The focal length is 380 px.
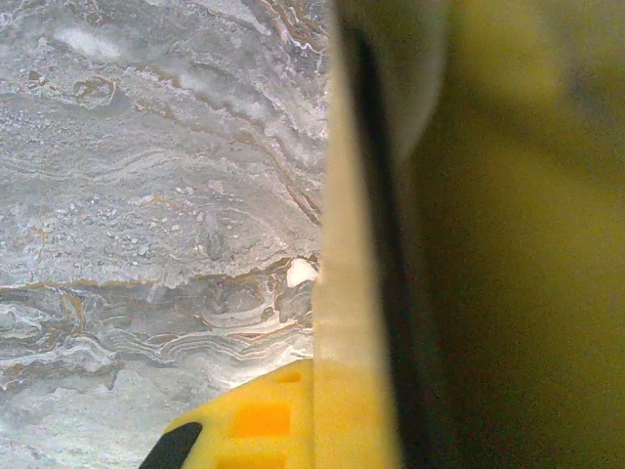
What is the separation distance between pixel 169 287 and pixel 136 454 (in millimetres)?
108

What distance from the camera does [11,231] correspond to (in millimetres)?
212

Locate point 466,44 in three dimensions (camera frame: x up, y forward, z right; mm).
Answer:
(123, 246, 96)

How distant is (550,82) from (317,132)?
154 mm

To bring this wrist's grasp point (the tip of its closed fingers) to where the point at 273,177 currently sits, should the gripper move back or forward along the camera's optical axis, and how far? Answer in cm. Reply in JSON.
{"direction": "forward", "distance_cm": 14.7}

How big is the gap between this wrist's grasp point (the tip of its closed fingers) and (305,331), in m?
0.164

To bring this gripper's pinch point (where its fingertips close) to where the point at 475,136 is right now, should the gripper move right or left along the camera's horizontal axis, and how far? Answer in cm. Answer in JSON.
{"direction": "right", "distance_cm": 9.8}

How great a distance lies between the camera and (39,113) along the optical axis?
0.688ft

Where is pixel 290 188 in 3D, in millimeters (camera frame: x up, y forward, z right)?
(30, 243, -17)

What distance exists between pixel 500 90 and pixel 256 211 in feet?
0.571

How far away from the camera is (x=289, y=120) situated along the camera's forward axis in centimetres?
23.9

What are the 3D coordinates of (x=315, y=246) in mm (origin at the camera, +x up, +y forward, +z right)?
(-8, 250, -1)

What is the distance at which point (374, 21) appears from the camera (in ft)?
0.770

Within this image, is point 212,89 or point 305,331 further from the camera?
point 305,331

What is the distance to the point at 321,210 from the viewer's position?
0.815ft

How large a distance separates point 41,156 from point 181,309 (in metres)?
0.116

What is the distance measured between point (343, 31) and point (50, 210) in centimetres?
20.3

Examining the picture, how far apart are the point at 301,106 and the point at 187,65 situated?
71mm

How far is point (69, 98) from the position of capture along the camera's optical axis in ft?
0.696

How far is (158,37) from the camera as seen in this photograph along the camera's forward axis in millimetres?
219

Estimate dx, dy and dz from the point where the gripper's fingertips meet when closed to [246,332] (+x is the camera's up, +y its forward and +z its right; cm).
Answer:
(-2.7, 15.2, -4.7)

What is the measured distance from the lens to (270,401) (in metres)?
0.070

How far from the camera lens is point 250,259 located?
0.793 feet

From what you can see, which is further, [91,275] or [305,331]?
[305,331]
